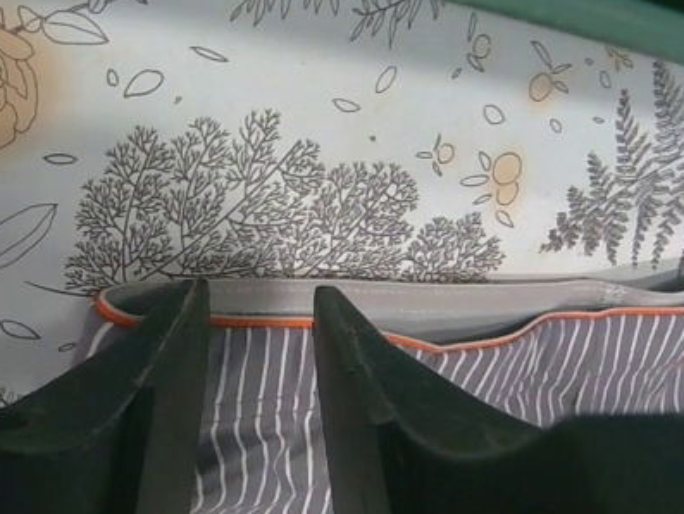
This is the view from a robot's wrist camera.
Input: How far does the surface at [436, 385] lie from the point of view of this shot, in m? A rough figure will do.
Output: approximately 0.09 m
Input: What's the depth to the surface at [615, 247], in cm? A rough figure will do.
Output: approximately 24 cm
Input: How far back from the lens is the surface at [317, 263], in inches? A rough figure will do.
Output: approximately 7 in
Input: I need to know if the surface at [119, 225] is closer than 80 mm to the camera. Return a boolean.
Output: false
